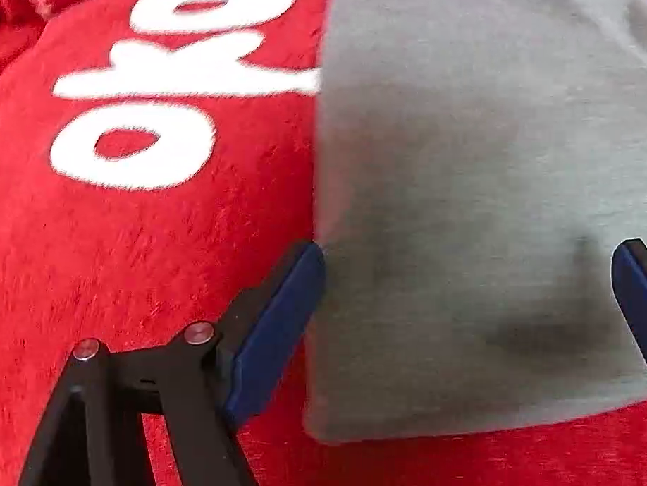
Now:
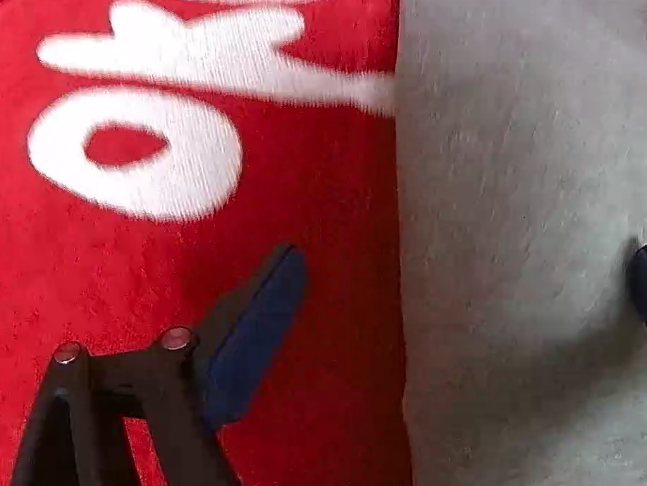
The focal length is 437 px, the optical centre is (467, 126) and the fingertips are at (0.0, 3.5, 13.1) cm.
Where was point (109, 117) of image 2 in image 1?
[114, 125]
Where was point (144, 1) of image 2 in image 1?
[137, 40]
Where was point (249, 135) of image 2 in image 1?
[221, 123]
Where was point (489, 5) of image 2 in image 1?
[406, 8]
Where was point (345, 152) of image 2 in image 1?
[297, 127]
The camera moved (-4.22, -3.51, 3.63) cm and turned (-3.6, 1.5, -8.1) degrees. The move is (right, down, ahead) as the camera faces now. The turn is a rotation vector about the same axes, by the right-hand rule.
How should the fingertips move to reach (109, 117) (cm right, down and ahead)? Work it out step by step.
Match in image 1: (114, 125)
Lens distortion: too large to triangulate
Estimated depth ≈ 13.7 cm
Right of the camera ≈ -14.9 cm
Down from the camera ≈ -0.4 cm
Offset = (right, down, depth) - fingertips = (-14.9, -0.4, 13.7) - (0.0, 3.5, 13.1) = (-14.9, -3.9, 0.6) cm
Is that point where the fingertips would close? no
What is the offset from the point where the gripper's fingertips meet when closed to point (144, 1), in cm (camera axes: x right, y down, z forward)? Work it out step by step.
Match in image 1: (137, 40)
Lens distortion: too large to triangulate
Estimated depth ≈ 18.2 cm
Right of the camera ≈ -17.6 cm
Down from the camera ≈ -6.8 cm
Offset = (right, down, depth) - fingertips = (-17.6, -6.8, 18.2) - (0.0, 3.5, 13.1) = (-17.6, -10.3, 5.1) cm
Is that point where the fingertips would close? no
